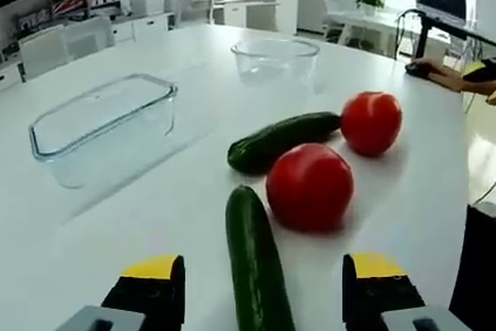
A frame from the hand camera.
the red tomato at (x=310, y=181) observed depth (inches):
7
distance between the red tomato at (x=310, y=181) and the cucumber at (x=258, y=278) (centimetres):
8
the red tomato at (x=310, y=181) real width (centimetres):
7
